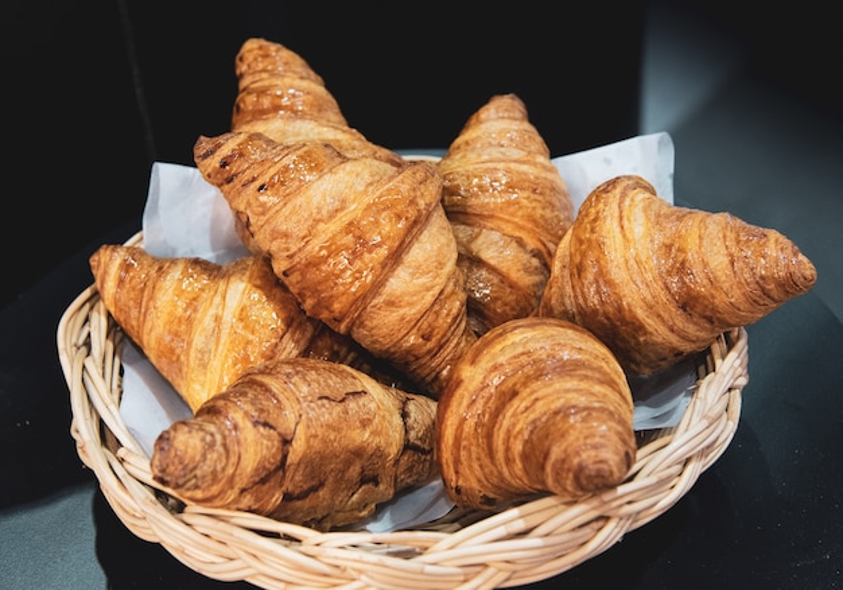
How long is the croissant at column 213, row 319 physically? (Unit: cm) Just the number.
13.5
What distance is the croissant at column 213, row 319 from the camera at? (Unit: cm) Just the number.
52.6
